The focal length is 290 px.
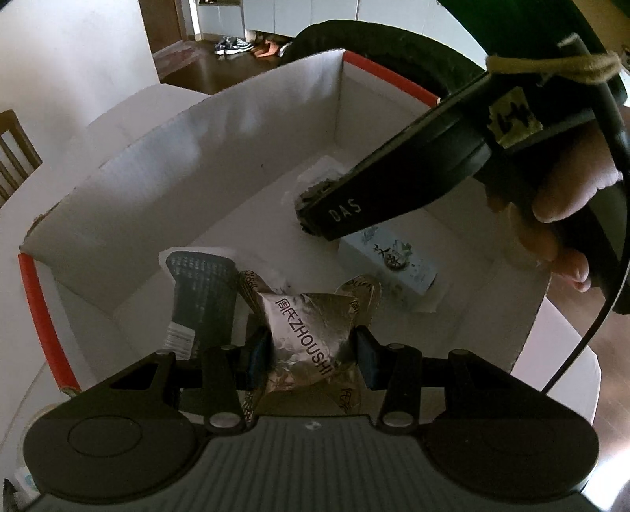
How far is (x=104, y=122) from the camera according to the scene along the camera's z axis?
1.052 ft

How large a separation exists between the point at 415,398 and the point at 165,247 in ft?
0.678

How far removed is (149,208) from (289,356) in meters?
0.134

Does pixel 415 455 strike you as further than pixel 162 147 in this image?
No

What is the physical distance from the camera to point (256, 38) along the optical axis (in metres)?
1.905

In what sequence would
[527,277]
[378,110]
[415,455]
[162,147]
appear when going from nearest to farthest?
[415,455] < [527,277] < [162,147] < [378,110]

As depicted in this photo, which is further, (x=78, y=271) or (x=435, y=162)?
(x=78, y=271)

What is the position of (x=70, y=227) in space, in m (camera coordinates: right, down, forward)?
(-0.143, -0.021, 0.130)

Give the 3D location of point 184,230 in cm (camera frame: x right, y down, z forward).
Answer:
(-10.0, -2.5, 21.6)

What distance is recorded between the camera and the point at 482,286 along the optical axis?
217 millimetres

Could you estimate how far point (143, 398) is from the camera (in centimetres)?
6.1

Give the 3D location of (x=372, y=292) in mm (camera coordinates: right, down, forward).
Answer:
(34, 17, 166)

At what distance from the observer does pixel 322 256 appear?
232 millimetres

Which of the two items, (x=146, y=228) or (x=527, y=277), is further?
(x=146, y=228)

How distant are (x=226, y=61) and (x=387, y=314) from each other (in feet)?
7.857

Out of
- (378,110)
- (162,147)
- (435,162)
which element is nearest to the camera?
(435,162)

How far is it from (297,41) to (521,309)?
0.609m

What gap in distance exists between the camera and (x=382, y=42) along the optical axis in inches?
16.03

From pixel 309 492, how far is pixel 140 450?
1.37 inches

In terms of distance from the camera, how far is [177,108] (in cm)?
32.9

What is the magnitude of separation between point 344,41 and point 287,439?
1.936 ft

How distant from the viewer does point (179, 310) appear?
0.472 feet

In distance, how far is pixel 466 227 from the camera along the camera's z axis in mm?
229
